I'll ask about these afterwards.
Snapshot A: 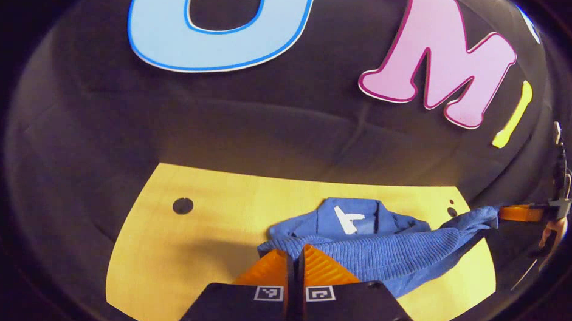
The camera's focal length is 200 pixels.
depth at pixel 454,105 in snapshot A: 29.0 centimetres
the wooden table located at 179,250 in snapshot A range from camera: 33.5 centimetres
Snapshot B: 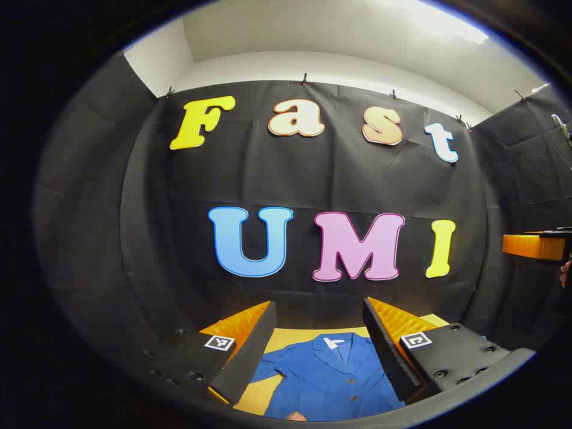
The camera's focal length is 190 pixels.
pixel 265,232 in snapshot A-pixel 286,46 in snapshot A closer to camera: Pixel 286,46 in snapshot A
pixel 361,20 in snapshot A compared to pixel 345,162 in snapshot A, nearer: Pixel 361,20 in snapshot A
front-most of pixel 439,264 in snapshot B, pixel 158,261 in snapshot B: Pixel 439,264 in snapshot B
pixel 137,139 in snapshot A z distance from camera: 38.8 centimetres
